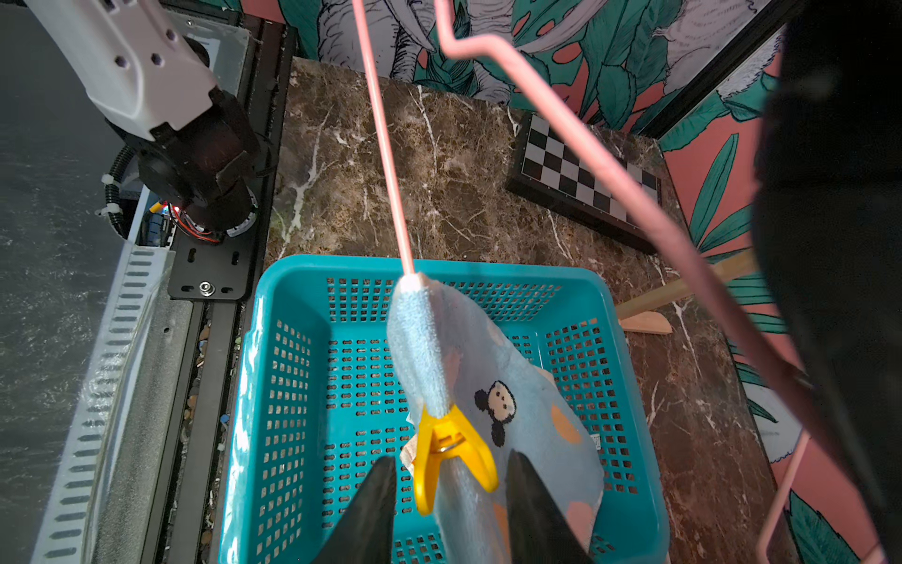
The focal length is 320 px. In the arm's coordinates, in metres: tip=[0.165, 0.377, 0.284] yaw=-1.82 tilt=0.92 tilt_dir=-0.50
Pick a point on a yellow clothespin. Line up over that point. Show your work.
Yellow clothespin: at (449, 437)
Spot straight below the gripper: (429, 465)
Offset right in the picture ≈ 0.007 m
Offset up in the picture ≈ 0.008 m
Picture right, in the arm's axes = (cos(yaw), sin(yaw)) = (cos(-1.82), sin(-1.82)) = (-0.247, -0.969)
Picture up, in the arm's axes = (-sin(yaw), cos(yaw)) = (0.969, -0.247)
Move = offset right × picture right + offset up × picture up = 0.007 × (-0.247, -0.969) + 0.008 × (0.969, -0.247) = (0.006, -0.009) m
Goal = tip + move = (0.165, 0.377) + (0.006, -0.009) = (0.171, 0.368) m
Length of the move = √(0.006² + (-0.009)²) = 0.011 m
Already lined up (within 0.02 m)? 0.011 < 0.02, so yes
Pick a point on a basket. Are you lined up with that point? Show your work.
Basket: at (321, 406)
Spot straight below the gripper: (429, 465)
Offset right in the picture ≈ -0.053 m
Offset up in the picture ≈ 0.036 m
Picture right, in the arm's axes = (cos(yaw), sin(yaw)) = (cos(-1.82), sin(-1.82)) = (-0.247, -0.969)
Picture up, in the arm's axes = (-sin(yaw), cos(yaw)) = (0.969, -0.247)
Move = offset right × picture right + offset up × picture up = -0.053 × (-0.247, -0.969) + 0.036 × (0.969, -0.247) = (0.048, 0.042) m
Goal = tip + move = (0.165, 0.377) + (0.048, 0.042) = (0.213, 0.419) m
Length of the move = √(0.048² + 0.042²) = 0.064 m
Lined up (within 0.02 m)? 0.064 ≥ 0.02, so no
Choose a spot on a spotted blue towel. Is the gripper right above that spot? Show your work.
Spotted blue towel: at (437, 363)
Spot straight below the gripper: (429, 465)
Offset right in the picture ≈ 0.001 m
Offset up in the picture ≈ 0.033 m
Picture right, in the arm's axes = (cos(yaw), sin(yaw)) = (cos(-1.82), sin(-1.82)) = (-0.247, -0.969)
Picture up, in the arm's axes = (-sin(yaw), cos(yaw)) = (0.969, -0.247)
Move = offset right × picture right + offset up × picture up = 0.001 × (-0.247, -0.969) + 0.033 × (0.969, -0.247) = (0.032, -0.009) m
Goal = tip + move = (0.165, 0.377) + (0.032, -0.009) = (0.197, 0.368) m
Length of the move = √(0.032² + (-0.009)²) = 0.033 m
Lined up (within 0.02 m)? 0.033 ≥ 0.02, so no
